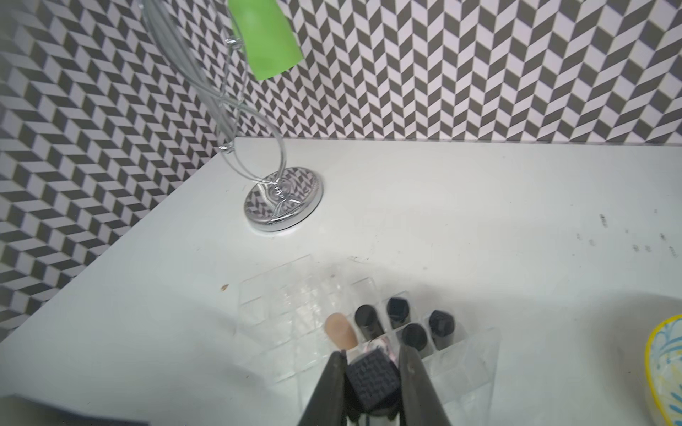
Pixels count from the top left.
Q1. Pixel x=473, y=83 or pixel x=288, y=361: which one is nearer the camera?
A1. Of pixel x=473, y=83 and pixel x=288, y=361, nearest the camera position is pixel x=288, y=361.

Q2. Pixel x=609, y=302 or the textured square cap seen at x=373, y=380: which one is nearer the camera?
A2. Of pixel x=609, y=302 and the textured square cap seen at x=373, y=380, nearest the camera position is the textured square cap seen at x=373, y=380.

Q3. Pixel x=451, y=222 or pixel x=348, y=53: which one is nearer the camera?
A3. Of pixel x=451, y=222 and pixel x=348, y=53, nearest the camera position is pixel x=451, y=222.

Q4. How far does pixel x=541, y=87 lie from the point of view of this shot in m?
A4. Looking through the camera, pixel x=541, y=87 is about 0.381 meters away.

